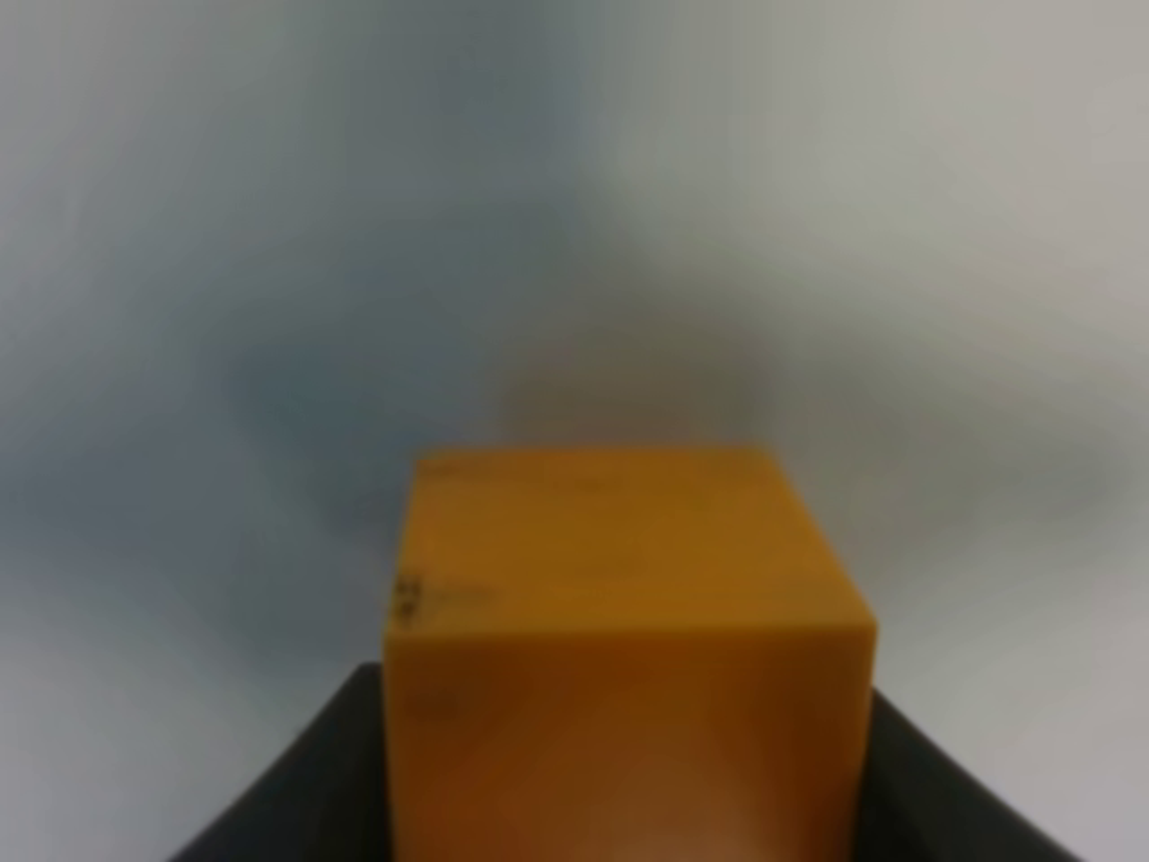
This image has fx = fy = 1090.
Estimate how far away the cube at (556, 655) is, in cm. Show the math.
Actual size ≈ 4.2 cm
Edges: (385, 655), (873, 655)
Size in pixels = 873 - 385 = 488 px
Distance = focal length · actual size / size in pixels = 1090 · 4.2 / 488 = 9.4 cm
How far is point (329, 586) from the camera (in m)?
0.15
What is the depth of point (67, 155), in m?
0.13
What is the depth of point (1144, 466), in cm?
14.7
